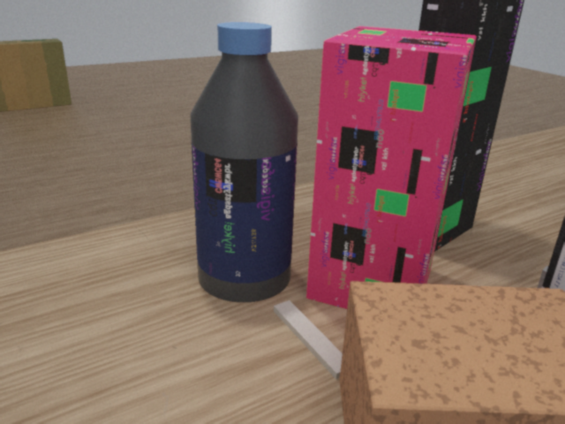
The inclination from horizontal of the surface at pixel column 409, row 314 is 0 deg.
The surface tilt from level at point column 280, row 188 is 90 deg.
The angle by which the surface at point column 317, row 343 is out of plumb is 89 deg.
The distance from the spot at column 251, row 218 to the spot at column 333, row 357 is 9.0 cm.
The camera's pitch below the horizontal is 27 deg.
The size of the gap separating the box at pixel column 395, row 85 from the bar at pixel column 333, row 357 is 1.3 cm.
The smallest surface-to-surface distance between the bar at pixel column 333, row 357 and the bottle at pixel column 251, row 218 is 1.3 cm.
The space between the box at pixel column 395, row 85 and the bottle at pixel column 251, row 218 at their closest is 1.6 cm.
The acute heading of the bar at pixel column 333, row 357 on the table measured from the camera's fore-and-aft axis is 32 deg.
